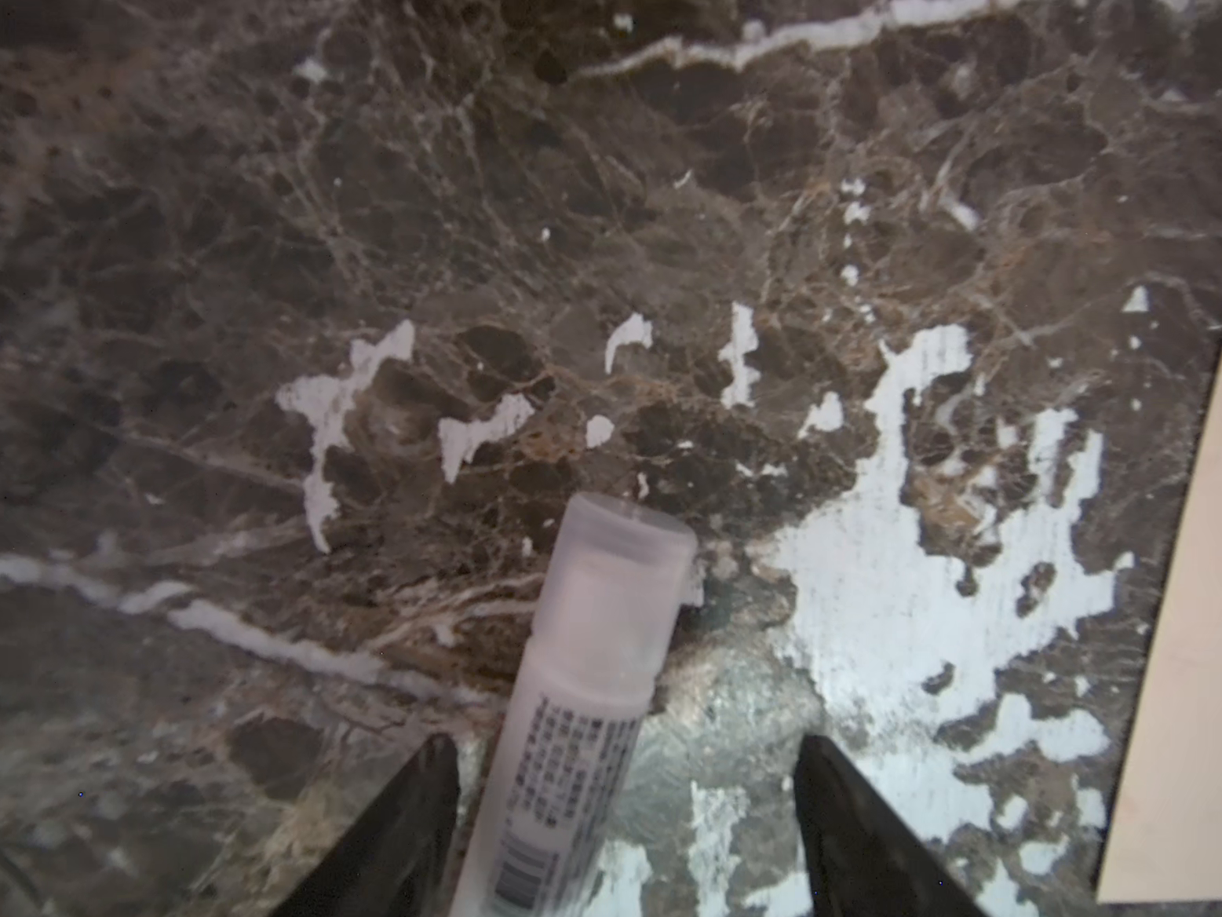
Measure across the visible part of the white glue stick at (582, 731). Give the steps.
Actual span ≈ 2.4 cm
Opposite edges: (507, 710), (632, 746)
Apparent span = √((632 - 507)² + (746 - 710)²) = 130 px
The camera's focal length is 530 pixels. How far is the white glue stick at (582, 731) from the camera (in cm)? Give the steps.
Distance = focal length × actual span / apparent span = 530 × 2.4 / 130 = 9.8 cm
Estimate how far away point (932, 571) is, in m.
0.128
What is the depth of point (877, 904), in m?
0.067
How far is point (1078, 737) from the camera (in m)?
0.143
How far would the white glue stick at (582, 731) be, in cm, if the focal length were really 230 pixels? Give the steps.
Distance = focal length × actual span / apparent span = 230 × 2.4 / 130 = 4.2 cm
